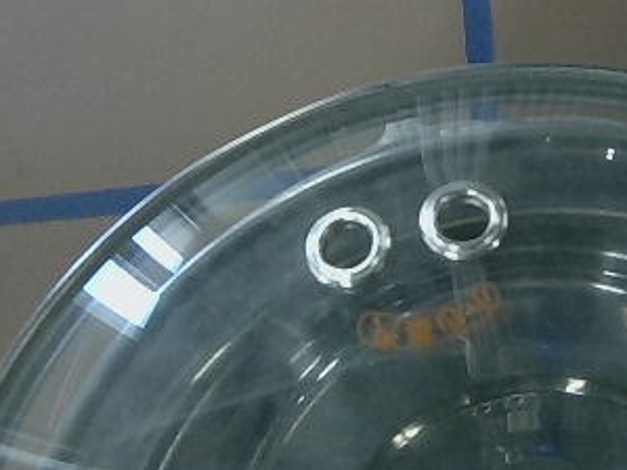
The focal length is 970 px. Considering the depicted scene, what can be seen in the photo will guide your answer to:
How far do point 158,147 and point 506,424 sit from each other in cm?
16.7

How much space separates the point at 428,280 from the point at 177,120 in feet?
0.491

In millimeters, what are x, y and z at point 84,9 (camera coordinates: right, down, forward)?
(-83, -83, 379)

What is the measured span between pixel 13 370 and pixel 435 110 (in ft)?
0.349

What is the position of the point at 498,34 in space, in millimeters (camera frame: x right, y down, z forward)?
(65, -71, 342)

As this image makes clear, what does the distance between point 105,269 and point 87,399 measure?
3.1 cm

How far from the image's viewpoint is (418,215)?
0.758 feet

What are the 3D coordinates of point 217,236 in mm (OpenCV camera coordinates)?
(-22, 0, 227)

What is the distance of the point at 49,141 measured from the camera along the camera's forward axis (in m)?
0.374

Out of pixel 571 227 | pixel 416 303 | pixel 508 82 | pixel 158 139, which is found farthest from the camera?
pixel 158 139

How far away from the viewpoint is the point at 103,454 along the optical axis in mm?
232

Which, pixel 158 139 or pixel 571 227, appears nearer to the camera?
pixel 571 227

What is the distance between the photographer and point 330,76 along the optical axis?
354mm

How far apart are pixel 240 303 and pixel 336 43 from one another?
5.76 inches

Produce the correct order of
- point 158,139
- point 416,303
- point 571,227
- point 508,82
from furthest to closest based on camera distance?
1. point 158,139
2. point 416,303
3. point 571,227
4. point 508,82

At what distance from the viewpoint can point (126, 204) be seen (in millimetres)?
364

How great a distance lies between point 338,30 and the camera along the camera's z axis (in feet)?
1.165

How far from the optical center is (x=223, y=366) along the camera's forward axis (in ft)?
0.807

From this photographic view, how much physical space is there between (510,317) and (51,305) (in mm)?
115

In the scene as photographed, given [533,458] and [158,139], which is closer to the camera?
[533,458]

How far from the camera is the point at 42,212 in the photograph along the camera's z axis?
0.371 m

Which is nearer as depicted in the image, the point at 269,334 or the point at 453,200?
the point at 453,200

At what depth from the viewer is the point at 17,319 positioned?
1.207 feet
